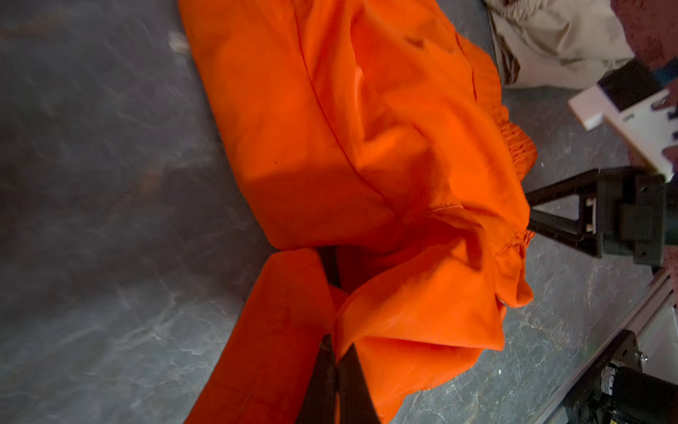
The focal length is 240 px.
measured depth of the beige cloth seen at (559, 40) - 30.9 cm
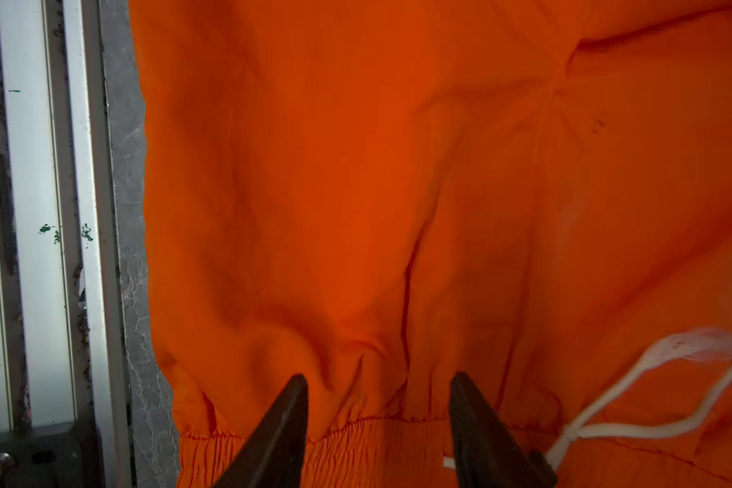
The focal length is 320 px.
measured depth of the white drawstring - 19.1 cm
